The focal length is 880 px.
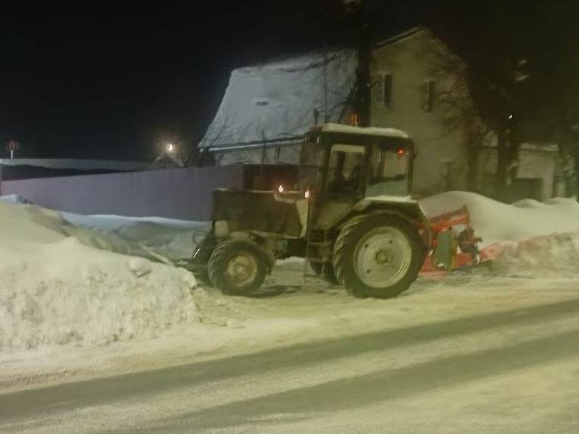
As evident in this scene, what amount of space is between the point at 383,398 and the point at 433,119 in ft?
92.6

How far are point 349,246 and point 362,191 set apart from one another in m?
0.89

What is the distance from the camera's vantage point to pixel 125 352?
9695mm

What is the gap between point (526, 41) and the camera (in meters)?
28.9

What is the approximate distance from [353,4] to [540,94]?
771 cm

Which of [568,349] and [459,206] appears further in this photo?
[459,206]

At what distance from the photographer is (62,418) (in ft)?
23.9

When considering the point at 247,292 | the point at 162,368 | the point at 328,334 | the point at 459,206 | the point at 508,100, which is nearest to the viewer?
the point at 162,368

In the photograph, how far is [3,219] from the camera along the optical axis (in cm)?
1234

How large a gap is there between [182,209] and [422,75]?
1246 cm

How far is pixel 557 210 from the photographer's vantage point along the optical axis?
2136 cm

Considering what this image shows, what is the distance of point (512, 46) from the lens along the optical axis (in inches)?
1143

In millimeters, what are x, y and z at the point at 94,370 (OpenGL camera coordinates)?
(-1978, -1566, -8984)

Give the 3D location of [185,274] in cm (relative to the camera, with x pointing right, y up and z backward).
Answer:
(-140, -77, -1185)

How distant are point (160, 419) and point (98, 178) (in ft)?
86.8

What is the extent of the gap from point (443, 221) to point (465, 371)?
21.9 feet

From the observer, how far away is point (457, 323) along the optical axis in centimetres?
1141

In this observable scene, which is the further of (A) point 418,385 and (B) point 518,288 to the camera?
(B) point 518,288

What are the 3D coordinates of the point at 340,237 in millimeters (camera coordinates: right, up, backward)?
(759, -307, -13031)

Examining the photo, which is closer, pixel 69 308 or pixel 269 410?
pixel 269 410

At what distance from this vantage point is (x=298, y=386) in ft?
27.2

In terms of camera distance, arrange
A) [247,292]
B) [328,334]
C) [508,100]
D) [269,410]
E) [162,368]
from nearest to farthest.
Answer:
1. [269,410]
2. [162,368]
3. [328,334]
4. [247,292]
5. [508,100]

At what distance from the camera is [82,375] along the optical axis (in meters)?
8.82
